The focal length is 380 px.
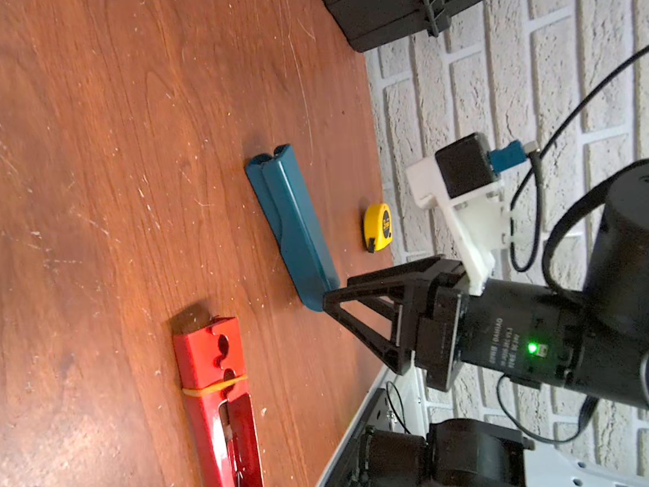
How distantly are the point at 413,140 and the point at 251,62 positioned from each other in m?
0.39

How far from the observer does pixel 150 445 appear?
17.9 cm

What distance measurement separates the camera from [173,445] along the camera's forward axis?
19.3 centimetres

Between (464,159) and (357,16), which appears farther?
(357,16)

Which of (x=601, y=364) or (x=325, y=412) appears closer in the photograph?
(x=601, y=364)

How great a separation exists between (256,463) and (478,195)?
210 millimetres

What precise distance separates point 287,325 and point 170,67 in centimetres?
20.6

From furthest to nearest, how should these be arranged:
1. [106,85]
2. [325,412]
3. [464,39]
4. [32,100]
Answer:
[464,39] → [325,412] → [106,85] → [32,100]

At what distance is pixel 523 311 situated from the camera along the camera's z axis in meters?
0.26

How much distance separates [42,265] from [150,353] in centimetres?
7.2

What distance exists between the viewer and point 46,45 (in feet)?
0.52

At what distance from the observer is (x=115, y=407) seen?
0.535 ft

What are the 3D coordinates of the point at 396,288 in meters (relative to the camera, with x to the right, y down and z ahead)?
(0.047, 0.031, 0.281)

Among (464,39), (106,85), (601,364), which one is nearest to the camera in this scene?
(106,85)

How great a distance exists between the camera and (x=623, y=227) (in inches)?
8.44

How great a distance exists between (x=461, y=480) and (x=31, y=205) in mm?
402

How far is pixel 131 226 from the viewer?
187 mm

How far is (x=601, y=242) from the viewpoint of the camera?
23.2 centimetres

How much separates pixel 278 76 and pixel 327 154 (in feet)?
0.35

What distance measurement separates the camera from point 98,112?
0.18 m

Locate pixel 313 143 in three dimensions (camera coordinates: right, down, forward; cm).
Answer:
(-1.7, -9.7, 41.7)

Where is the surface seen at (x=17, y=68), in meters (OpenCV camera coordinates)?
(-0.132, -0.072, 0.143)
